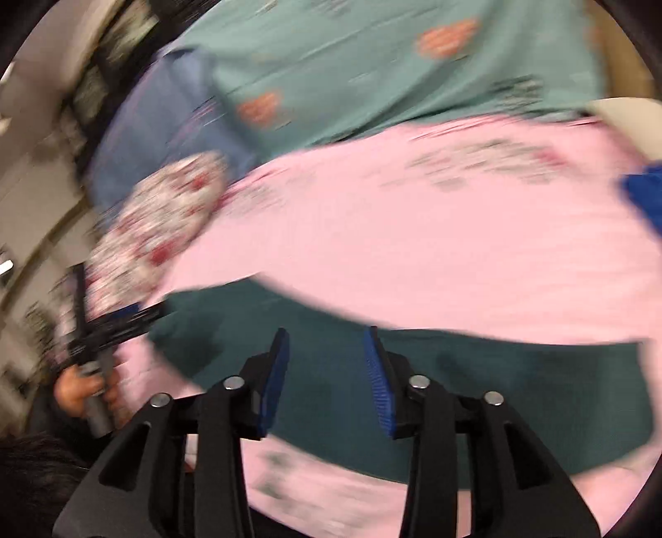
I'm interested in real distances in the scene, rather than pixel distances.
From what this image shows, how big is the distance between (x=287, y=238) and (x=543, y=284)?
15.58 inches

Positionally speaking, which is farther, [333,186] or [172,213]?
[172,213]

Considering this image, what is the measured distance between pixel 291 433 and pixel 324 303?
154 millimetres

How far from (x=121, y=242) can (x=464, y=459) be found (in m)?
1.002

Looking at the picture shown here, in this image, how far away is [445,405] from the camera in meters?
0.063

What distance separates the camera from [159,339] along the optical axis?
376 millimetres

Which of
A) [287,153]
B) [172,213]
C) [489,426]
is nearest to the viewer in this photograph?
[489,426]

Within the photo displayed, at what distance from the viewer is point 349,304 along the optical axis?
280mm

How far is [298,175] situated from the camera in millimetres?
653

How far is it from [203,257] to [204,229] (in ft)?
0.655

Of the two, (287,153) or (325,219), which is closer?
(325,219)

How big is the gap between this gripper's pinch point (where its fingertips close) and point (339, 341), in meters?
0.114

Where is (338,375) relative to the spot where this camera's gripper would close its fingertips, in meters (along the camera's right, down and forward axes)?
(0.008, 0.055, 0.080)

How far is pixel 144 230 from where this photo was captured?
612mm

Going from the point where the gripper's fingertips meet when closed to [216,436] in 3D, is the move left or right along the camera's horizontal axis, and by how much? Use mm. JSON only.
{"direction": "left", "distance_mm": 31}

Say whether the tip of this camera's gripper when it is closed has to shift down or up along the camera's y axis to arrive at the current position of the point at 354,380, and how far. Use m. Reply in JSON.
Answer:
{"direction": "down", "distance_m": 0.056}

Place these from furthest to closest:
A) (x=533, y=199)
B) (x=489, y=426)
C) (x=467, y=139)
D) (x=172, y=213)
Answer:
1. (x=172, y=213)
2. (x=467, y=139)
3. (x=533, y=199)
4. (x=489, y=426)

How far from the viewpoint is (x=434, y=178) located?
1.279ft

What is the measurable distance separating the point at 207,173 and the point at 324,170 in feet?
1.390

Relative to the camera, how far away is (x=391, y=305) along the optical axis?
25.5 centimetres

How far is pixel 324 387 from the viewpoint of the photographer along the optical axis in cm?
20.5

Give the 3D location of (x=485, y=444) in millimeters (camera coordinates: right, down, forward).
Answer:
(45, 50, 50)

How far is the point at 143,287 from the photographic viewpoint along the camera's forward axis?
532 millimetres

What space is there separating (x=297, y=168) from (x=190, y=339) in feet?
1.786

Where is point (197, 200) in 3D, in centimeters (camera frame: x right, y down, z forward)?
(-41.0, -21.6, 70.2)

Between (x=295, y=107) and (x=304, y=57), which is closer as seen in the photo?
(x=304, y=57)

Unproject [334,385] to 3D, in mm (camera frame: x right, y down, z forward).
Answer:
(5, 99, 203)
